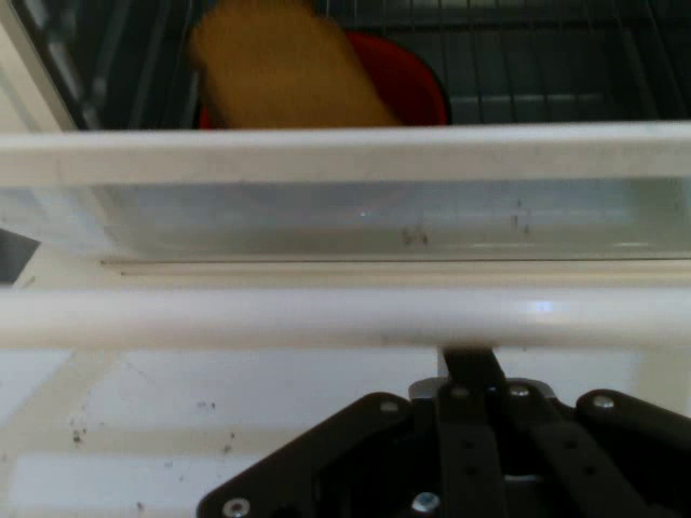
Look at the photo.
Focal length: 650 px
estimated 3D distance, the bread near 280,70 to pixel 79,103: 11.9 centimetres
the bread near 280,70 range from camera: 40.4 centimetres
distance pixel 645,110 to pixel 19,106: 43.1 centimetres
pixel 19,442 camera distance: 41.2 centimetres
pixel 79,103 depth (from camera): 35.0 centimetres
